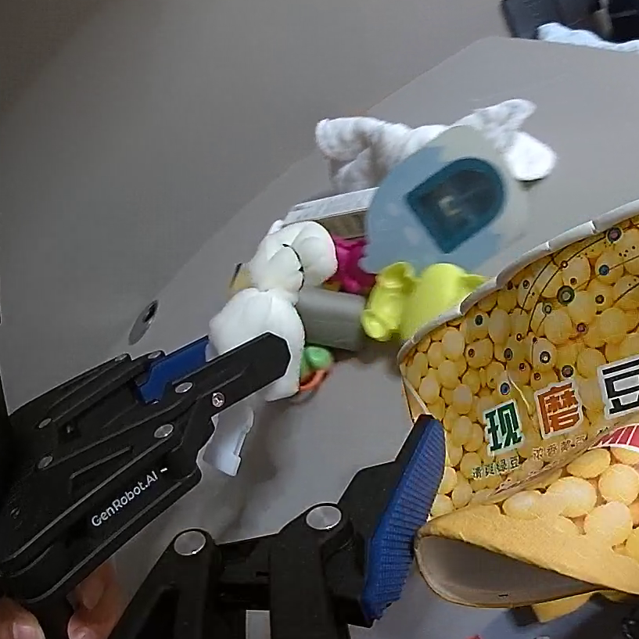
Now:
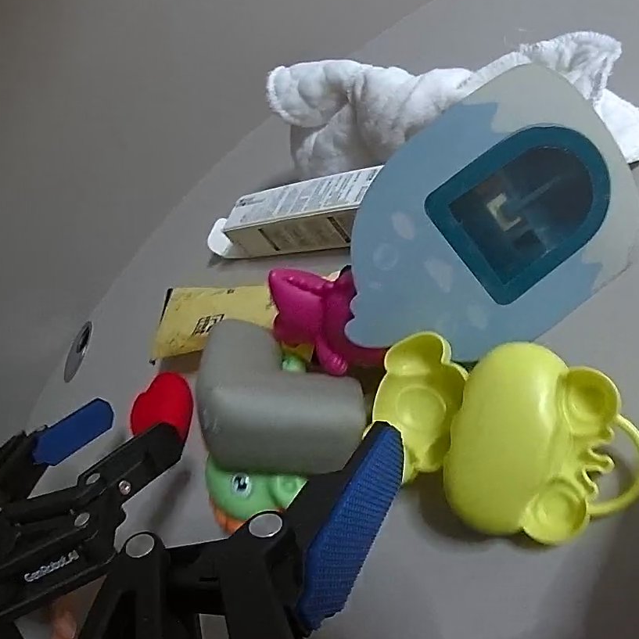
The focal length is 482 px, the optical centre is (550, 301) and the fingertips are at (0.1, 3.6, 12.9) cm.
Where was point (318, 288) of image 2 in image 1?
[348, 246]
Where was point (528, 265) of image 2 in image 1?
[461, 232]
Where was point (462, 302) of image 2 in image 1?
[423, 251]
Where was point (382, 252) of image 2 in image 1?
[381, 222]
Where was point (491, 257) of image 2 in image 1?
[442, 228]
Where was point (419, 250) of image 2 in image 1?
[401, 222]
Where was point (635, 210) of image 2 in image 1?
[523, 205]
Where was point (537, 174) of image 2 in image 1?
[467, 184]
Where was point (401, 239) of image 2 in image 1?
[391, 216]
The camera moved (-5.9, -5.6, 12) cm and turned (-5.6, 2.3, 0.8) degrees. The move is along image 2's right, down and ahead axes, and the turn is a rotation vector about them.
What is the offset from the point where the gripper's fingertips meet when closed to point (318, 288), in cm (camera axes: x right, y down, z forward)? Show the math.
In image 1: (348, 246)
Lens distortion: noticeable, but triangulation still works here
With the camera's turn undone = (348, 246) rotated by (5.6, -2.3, -0.8) degrees = (320, 199)
Disparity in y = 199 - 288 = -89 px
Pixels from centre = 199 - 301 = -102 px
Depth = (focal length * move down - pixels from centre * move ahead) / disparity = (482 * (-5.6) - (-102) * 12) / (-89) = (-2699.2 - (-1224)) / (-89) = -1475.2 / (-89) = 16.6 cm
Right of the camera: about -8.7 cm
Down from the camera: about -0.5 cm
Offset = (right, down, depth) - fingertips = (-8.7, -0.5, 16.6) - (0.1, 3.6, 12.9) = (-8.8, -4.1, 3.7) cm
Between the fingers? no
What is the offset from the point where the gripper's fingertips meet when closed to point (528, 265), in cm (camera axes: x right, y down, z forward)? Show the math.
In image 1: (461, 232)
Lens distortion: small
With the camera's turn undone = (461, 232) rotated by (5.6, -2.3, -0.8) degrees = (438, 184)
Disparity in x = 438 - 528 = -90 px
Pixels from centre = 438 - 550 = -112 px
Depth = (focal length * move right - pixels from centre * move ahead) / disparity = (482 * (-5.9) - (-112) * 12) / (-90) = (-2843.8 - (-1344)) / (-90) = -1499.8 / (-90) = 16.7 cm
Right of the camera = (x - centre x) * depth / focal length = (528 - 550) * 16.7 / 482 = -0.8 cm
Down from the camera = (y - centre y) * depth / focal length = (265 - 301) * 16.7 / 482 = -1.2 cm
Offset = (right, down, depth) - fingertips = (-0.8, -1.2, 16.7) - (0.1, 3.6, 12.9) = (-0.9, -4.8, 3.8) cm
Between the fingers? no
